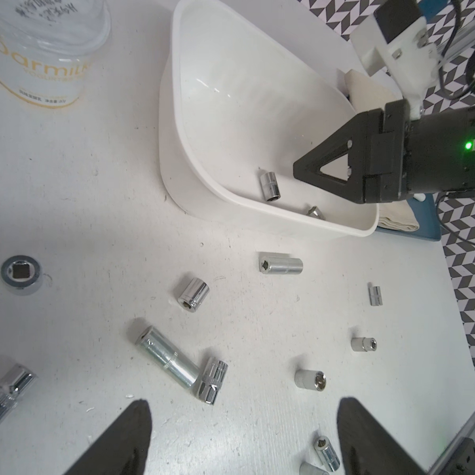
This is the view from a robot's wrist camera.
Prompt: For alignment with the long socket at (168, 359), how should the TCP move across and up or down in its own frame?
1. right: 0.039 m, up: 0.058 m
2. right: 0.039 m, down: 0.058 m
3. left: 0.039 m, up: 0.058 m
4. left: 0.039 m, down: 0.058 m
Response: 4

